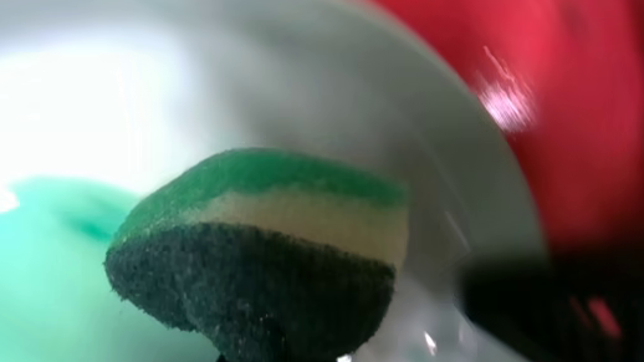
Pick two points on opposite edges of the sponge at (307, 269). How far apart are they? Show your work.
Real size ≈ 4.9 cm
Edges: (168, 185), (383, 316)
Size in the image = √((383 − 168)² + (316 − 185)²) = 252 px
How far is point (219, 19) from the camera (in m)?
0.082
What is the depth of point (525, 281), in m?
0.100
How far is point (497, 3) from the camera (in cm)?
10.4
